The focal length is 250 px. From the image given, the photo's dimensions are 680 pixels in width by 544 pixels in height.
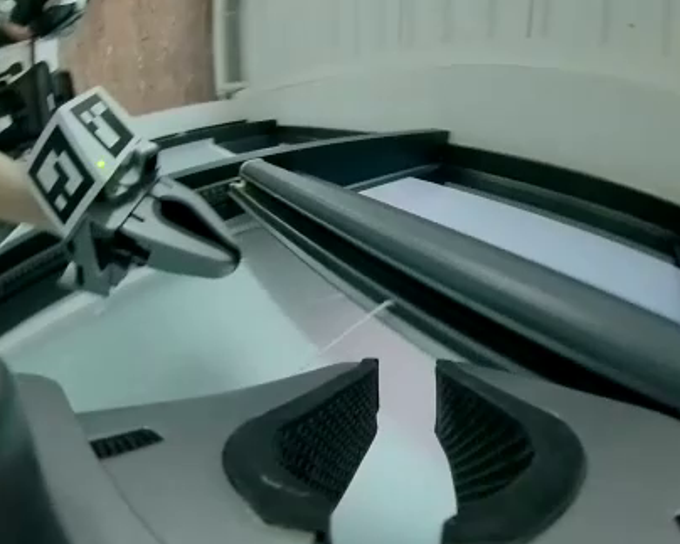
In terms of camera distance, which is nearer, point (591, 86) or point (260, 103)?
point (591, 86)

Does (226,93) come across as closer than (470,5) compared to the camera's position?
No

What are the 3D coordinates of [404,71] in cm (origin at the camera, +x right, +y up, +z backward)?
(24.1, 85.7, -86.1)

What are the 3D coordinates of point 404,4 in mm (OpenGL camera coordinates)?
(236, 1281, -800)

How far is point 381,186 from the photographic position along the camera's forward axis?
0.727 metres

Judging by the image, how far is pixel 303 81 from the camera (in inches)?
61.88

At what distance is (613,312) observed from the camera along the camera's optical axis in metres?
0.095

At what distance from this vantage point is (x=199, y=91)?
2.912m

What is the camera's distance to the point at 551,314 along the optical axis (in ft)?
0.372

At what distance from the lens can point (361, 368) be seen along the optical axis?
0.342 ft

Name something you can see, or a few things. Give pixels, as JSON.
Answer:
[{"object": "grey roll", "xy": [532, 283]}]

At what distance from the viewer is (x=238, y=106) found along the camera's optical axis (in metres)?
2.670

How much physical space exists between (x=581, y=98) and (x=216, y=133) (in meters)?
2.255

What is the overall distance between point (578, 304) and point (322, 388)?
0.144 m

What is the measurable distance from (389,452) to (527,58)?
1.027 meters

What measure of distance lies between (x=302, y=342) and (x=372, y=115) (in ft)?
4.023

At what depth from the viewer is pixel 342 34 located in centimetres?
121.8

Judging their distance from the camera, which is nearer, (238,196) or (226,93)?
(238,196)
